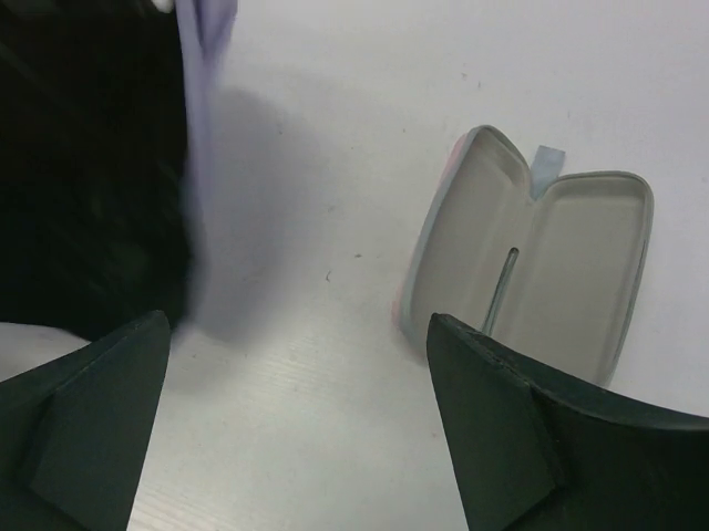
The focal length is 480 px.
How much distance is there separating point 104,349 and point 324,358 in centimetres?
25.9

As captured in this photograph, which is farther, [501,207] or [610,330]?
[501,207]

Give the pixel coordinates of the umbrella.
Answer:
(8, 166)

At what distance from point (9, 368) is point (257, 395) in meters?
0.194

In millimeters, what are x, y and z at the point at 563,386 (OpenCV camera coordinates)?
(38, 23, 93)

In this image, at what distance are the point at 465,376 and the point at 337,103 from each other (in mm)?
357

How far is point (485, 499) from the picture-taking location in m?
0.106

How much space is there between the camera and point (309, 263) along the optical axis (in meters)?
0.379

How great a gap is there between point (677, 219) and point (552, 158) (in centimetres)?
10.6

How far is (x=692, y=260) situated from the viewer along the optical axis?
15.48 inches

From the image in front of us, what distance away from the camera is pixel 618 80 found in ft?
1.465

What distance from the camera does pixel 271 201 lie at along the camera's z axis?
39.5 cm

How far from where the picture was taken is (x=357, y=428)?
0.341m

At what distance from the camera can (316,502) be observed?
1.062 ft

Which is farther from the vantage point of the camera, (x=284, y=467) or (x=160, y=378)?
(x=284, y=467)

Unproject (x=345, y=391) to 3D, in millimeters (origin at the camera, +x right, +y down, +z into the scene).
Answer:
(-8, 91, 349)

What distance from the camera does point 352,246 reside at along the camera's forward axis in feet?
1.263

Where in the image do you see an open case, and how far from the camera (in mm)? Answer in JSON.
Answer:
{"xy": [527, 260], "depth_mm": 380}

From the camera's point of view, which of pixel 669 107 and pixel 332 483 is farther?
pixel 669 107
